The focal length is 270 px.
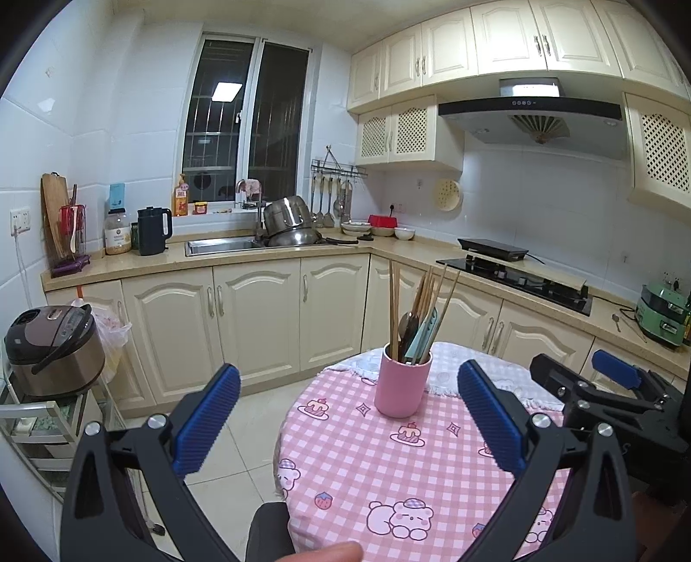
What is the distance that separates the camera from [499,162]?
4.184 feet

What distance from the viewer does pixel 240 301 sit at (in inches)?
45.31

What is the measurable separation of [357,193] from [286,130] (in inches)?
29.35

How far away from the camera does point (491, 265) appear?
3.554ft

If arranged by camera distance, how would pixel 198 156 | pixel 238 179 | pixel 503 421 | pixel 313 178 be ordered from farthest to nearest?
pixel 313 178, pixel 238 179, pixel 198 156, pixel 503 421

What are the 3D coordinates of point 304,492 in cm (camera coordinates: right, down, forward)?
(-5.4, 25.2, 25.8)

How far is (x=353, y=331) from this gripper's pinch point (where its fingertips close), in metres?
1.522

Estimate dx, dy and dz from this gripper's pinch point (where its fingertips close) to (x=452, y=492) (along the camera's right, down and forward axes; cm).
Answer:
(13.9, 23.3, 12.5)

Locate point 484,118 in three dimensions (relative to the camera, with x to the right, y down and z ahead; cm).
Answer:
(64.8, -81.1, 94.5)

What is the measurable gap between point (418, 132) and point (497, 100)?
25.24 inches

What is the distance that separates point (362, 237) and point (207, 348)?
3.876 feet

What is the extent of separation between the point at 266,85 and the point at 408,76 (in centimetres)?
97.1

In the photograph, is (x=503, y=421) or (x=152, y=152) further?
(x=152, y=152)

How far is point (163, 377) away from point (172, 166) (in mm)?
1177

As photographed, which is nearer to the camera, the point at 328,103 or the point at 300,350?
the point at 300,350

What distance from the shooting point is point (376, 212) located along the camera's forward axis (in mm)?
2168

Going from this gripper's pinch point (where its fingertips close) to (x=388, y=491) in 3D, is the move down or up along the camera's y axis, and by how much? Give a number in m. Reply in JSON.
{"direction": "down", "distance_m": 0.224}

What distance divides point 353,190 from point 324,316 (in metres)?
1.069

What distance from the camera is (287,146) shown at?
1.670 meters

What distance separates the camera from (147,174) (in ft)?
3.633

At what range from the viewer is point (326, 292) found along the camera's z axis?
1423 mm

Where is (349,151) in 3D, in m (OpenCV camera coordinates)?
(0.011, -1.060, 1.849)

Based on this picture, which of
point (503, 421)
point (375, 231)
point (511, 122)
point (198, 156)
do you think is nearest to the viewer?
point (503, 421)

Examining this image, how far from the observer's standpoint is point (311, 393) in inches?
17.76

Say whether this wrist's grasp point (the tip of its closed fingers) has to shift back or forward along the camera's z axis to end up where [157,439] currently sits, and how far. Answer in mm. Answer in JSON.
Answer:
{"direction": "back", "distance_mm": 73}

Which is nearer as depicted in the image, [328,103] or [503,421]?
[503,421]

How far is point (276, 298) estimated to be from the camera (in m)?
1.258
